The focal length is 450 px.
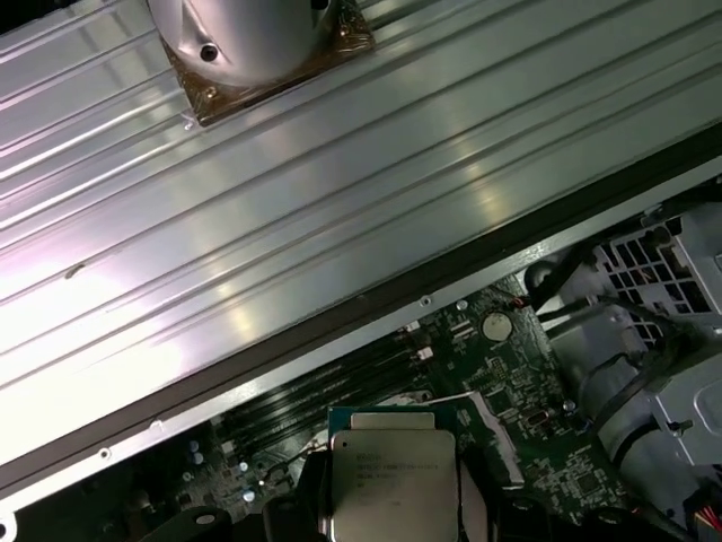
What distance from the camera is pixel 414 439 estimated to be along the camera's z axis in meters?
0.15

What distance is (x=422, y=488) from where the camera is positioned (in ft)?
0.49

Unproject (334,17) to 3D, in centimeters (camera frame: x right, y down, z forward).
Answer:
(-2.0, -20.7, 35.3)

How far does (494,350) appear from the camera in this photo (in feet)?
1.04

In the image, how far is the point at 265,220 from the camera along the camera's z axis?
1.190 feet

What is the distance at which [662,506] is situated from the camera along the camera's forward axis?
313 millimetres

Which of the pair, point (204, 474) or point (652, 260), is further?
point (204, 474)

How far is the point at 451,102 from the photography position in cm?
36.5

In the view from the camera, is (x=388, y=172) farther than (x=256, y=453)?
Yes

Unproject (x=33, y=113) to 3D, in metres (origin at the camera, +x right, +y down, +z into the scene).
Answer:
(-0.280, -0.141, 0.379)

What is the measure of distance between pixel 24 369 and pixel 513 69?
472 mm

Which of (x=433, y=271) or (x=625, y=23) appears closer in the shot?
(x=433, y=271)

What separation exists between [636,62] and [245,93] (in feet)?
1.06

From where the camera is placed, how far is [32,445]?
14.16 inches

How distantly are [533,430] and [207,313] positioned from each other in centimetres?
26.0

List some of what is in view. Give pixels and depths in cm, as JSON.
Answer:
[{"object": "cpu", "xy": [390, 483], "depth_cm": 15.0}]

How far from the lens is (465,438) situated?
31.0 centimetres

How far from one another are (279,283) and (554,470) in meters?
0.24
